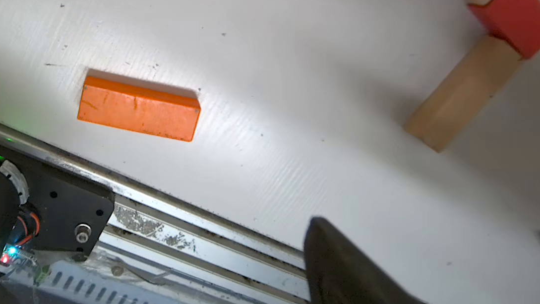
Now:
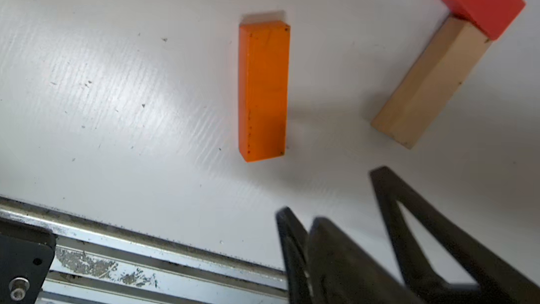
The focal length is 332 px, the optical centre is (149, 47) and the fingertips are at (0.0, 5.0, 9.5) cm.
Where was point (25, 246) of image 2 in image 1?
[90, 197]
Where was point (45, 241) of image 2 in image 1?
[107, 196]
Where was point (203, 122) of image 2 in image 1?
[249, 108]
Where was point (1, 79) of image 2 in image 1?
[86, 56]
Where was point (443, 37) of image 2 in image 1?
[477, 52]
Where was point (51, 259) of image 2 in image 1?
[110, 212]
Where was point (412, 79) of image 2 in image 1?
[444, 89]
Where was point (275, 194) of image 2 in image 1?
[309, 183]
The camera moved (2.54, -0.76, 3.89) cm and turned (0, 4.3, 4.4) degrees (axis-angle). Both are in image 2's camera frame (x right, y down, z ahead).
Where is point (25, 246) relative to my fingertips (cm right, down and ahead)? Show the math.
Match in image 1: (90, 197)
Lens distortion: small
With the camera's turn undone = (90, 197) rotated by (0, -4.3, -4.4) degrees = (76, 204)
Shift in x = 76 − 25 = 51 px
Pixels from centre = 76 − 149 = -73 px
Depth = (focal length × move right − pixels from centre × move ahead) ÷ shift = (332 × 2.54 − (-73) × 3.89) ÷ 51 = (843.28 − (-283.97)) ÷ 51 = 1127.25 ÷ 51 = 22.1 cm
Right of the camera ≈ -8.3 cm
Down from the camera ≈ 12.4 cm
From the fingertips = (right, down, depth) − fingertips = (-8.3, 12.4, 22.1) − (0.0, 5.0, 9.5) = (-8.3, 7.4, 12.6) cm
If I closed now, would that point be between the fingertips? no
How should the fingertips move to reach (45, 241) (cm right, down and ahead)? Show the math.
Match in image 1: (107, 196)
Lens distortion: small
With the camera's turn undone = (107, 196) rotated by (0, -4.3, -4.4) degrees = (93, 201)
Shift in x = 93 − 45 = 48 px
Pixels from centre = 93 − 149 = -56 px
Depth = (focal length × move right − pixels from centre × move ahead) ÷ shift = (332 × 2.54 − (-56) × 3.89) ÷ 48 = (843.28 − (-217.84)) ÷ 48 = 1061.12 ÷ 48 = 22.1 cm
Right of the camera ≈ -6.9 cm
Down from the camera ≈ 12.2 cm
From the fingertips = (right, down, depth) − fingertips = (-6.9, 12.2, 22.1) − (0.0, 5.0, 9.5) = (-6.9, 7.2, 12.6) cm
If I closed now, would that point be between the fingertips? no
